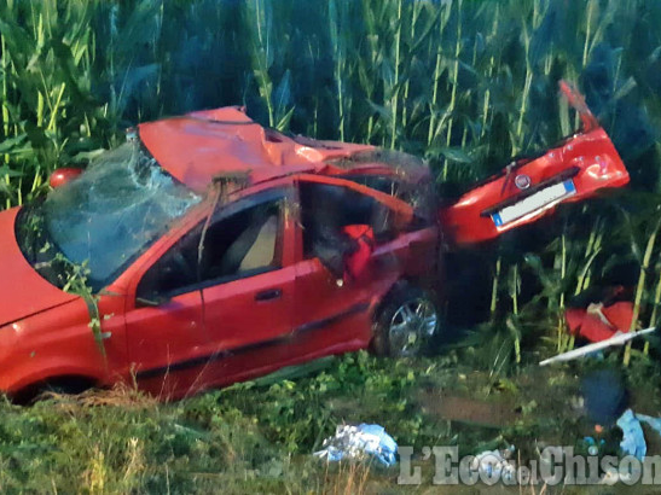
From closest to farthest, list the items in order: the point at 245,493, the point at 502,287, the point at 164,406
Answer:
the point at 245,493 → the point at 164,406 → the point at 502,287

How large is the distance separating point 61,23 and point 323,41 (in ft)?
5.86

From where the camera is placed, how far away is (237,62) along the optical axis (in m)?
6.25

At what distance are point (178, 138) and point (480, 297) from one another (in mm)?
2246

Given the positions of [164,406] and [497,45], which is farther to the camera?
[497,45]

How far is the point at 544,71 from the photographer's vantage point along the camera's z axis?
5.88 metres

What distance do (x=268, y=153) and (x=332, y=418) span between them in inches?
59.4

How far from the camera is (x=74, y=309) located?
4.35 metres

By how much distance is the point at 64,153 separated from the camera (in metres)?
5.71

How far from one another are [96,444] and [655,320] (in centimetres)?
341

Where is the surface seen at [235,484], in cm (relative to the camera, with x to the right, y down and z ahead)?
(-41, 103, 387)

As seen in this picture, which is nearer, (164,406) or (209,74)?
(164,406)

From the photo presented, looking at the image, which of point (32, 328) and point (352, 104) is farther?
point (352, 104)

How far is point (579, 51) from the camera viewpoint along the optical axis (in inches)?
229

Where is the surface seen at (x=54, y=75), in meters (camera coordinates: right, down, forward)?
(-1.74, -1.09, 5.60)

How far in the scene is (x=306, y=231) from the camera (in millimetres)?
4889

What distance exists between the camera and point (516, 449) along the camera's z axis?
4564mm

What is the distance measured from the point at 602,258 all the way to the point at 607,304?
31 cm

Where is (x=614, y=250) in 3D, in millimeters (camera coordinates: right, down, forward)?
(1839, 20, 5888)

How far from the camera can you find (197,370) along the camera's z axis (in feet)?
15.3

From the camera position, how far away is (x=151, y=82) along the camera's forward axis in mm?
6013

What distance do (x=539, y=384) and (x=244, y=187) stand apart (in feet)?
6.84

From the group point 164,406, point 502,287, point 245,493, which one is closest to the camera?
point 245,493
